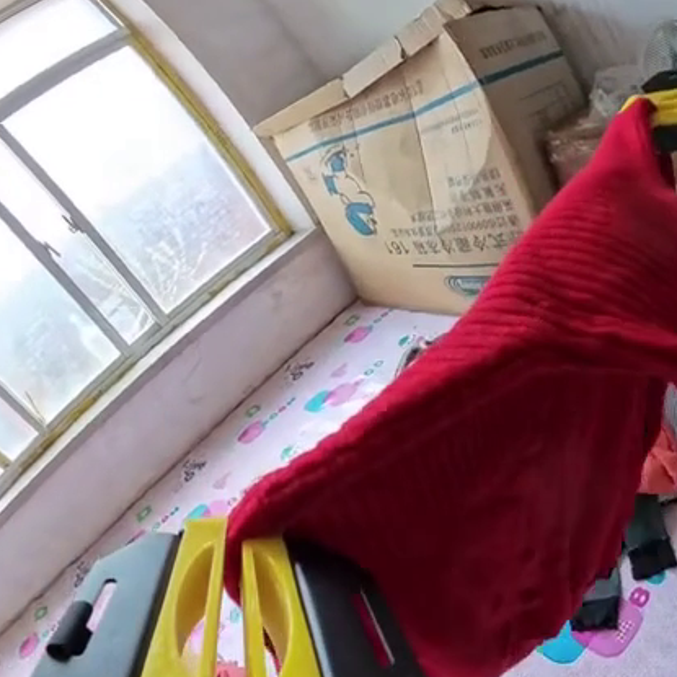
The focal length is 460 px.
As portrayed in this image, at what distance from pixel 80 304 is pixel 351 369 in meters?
1.340

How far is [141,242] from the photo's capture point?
224.8 centimetres

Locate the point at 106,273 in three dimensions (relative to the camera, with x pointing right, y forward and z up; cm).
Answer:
(-110.9, 216.0, 39.0)

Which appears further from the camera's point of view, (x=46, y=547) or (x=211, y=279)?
(x=211, y=279)

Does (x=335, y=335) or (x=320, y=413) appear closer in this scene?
(x=320, y=413)

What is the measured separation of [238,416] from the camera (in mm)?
2208

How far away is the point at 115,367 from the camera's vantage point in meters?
2.082

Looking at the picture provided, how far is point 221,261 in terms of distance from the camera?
2.492m

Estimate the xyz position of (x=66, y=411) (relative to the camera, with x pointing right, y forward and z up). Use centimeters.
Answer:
(-126.5, 189.9, -27.3)

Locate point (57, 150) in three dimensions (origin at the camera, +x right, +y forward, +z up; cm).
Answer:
(-124.1, 197.8, 102.9)

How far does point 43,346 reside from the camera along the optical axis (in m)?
1.973

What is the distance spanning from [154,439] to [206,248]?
1054 millimetres

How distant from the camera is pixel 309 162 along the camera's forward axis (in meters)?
2.099

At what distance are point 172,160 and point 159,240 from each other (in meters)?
0.435

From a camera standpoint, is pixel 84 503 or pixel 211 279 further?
pixel 211 279

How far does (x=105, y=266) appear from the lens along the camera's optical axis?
215.3cm

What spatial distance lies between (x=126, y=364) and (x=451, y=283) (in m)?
1.514

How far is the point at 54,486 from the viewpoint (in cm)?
172.7

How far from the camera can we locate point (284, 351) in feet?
8.055

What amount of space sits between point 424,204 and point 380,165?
230 millimetres

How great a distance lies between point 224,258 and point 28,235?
1006 mm
